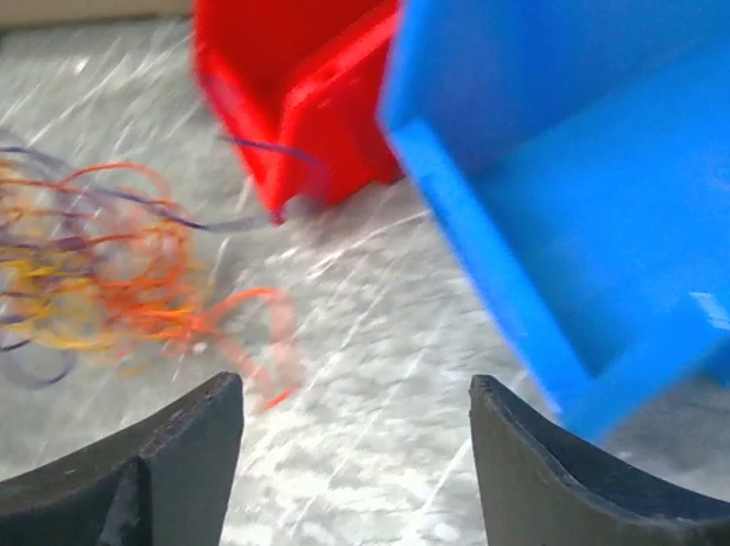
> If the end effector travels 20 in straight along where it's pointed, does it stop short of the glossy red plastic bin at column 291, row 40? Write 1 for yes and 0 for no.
0
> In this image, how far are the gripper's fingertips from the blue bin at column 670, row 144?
7.5 in
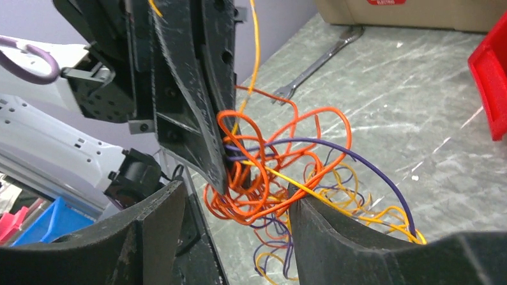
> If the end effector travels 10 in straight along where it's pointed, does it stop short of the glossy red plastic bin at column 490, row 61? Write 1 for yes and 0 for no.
0
